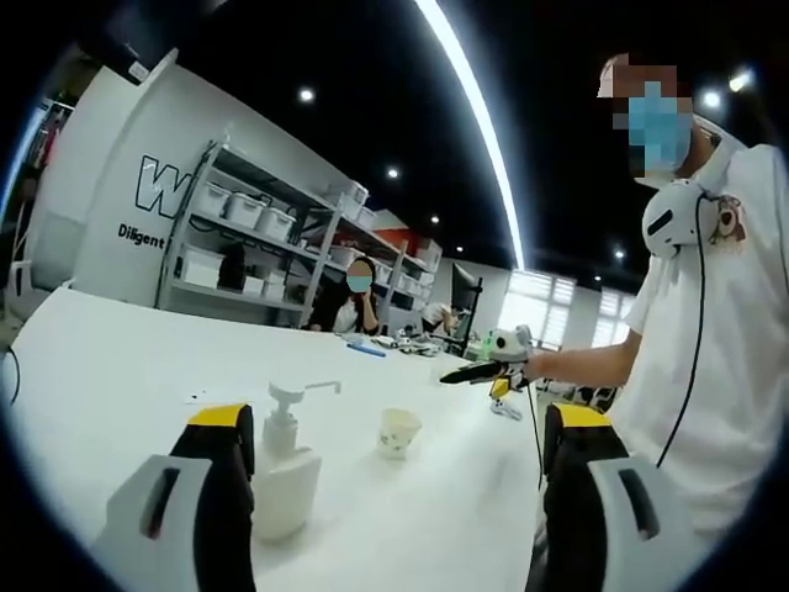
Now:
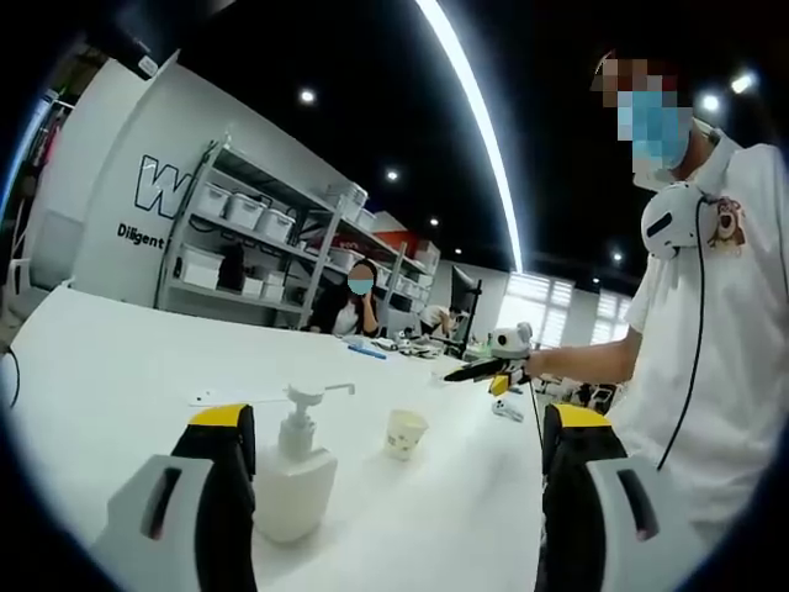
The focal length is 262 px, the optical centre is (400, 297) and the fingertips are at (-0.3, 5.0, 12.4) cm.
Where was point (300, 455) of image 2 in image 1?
[284, 453]
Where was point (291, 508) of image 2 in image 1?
[275, 506]
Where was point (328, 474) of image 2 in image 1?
[312, 472]
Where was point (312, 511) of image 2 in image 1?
[297, 509]
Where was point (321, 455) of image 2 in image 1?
[305, 453]
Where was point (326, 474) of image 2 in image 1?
[310, 472]
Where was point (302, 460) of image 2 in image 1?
[286, 458]
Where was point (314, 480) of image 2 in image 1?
[299, 478]
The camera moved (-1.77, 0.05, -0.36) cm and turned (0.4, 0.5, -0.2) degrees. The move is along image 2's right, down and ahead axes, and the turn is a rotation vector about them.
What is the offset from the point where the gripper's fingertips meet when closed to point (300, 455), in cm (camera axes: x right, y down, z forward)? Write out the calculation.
Match in image 1: (284, 453)
Lens distortion: too large to triangulate
Depth ≈ 18.6 cm
Right of the camera ≈ -8.8 cm
Down from the camera ≈ 13.9 cm
From the fingertips = (right, down, depth) − fingertips = (-8.8, 13.9, 18.6) − (-0.3, 5.0, 12.4) = (-8.5, 8.9, 6.2) cm
Between the fingers? no
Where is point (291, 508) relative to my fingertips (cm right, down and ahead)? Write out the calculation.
Match in image 1: (275, 506)
Lens distortion: too large to triangulate
Depth ≈ 16.9 cm
Right of the camera ≈ -10.2 cm
Down from the camera ≈ 19.9 cm
From the fingertips = (right, down, depth) − fingertips = (-10.2, 19.9, 16.9) − (-0.3, 5.0, 12.4) = (-9.9, 14.9, 4.5) cm
Between the fingers? no
